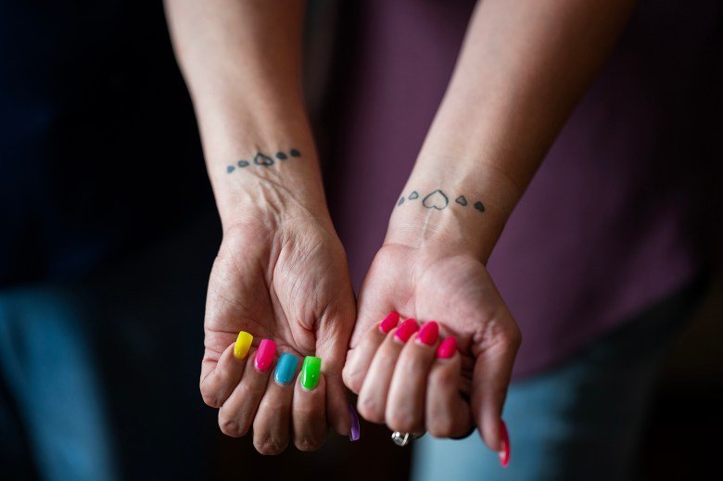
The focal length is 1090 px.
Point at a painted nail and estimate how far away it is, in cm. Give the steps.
Location: (504, 445)
Opposite edges: (503, 421), (505, 467)
Size in pixels = sqrt((505 - 503)**2 + (467 - 421)**2) = 46 px
Physical size ~ 2.1 cm
Distance from the camera = focal length * physical size / size in pixels = 1090 * 2.1 / 46 = 49.8 cm
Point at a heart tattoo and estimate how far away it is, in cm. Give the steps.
Location: (439, 200)
Opposite edges: (399, 197), (484, 205)
Size in pixels = sqrt((484 - 399)**2 + (205 - 197)**2) = 85 px
Physical size ~ 4.1 cm
Distance from the camera = focal length * physical size / size in pixels = 1090 * 4.1 / 85 = 52.6 cm
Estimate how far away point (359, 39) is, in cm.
64.9
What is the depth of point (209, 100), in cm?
57.8
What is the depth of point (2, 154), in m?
0.596
